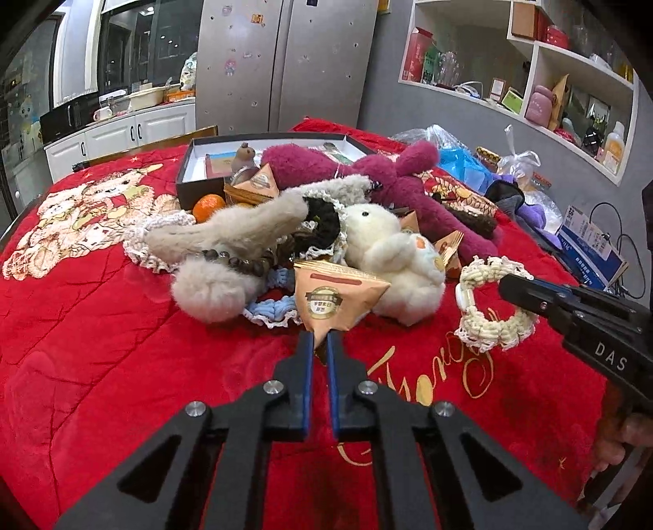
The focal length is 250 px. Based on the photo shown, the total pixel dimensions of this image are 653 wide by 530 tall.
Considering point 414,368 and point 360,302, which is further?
point 414,368

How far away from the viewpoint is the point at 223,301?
131mm

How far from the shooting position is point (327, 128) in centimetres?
55.5

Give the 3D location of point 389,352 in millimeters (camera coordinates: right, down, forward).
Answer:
(47, 54, 160)

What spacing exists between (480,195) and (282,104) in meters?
1.107

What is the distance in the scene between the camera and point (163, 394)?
117mm

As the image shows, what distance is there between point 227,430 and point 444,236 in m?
0.264

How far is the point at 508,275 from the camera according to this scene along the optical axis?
0.436ft

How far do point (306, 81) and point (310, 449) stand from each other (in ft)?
4.621

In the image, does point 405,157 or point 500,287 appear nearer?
point 500,287

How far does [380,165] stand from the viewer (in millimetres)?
225

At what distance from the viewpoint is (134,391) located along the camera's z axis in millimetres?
112

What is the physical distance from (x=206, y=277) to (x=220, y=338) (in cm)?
4.9

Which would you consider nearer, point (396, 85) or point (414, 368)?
point (414, 368)

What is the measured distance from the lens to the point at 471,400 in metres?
0.137

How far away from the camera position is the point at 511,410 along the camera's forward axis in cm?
12.8

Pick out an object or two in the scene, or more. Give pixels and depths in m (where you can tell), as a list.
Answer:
- red blanket (102, 347)
- white plush bunny (392, 252): 0.156 m
- cloth (490, 309): 0.203 m
- triangular brown snack packet (337, 299): 0.131 m
- blue carton (592, 252)
- grey plush (229, 244): 0.143 m

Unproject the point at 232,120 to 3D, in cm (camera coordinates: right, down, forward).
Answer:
(-44.6, -78.0, 105.5)
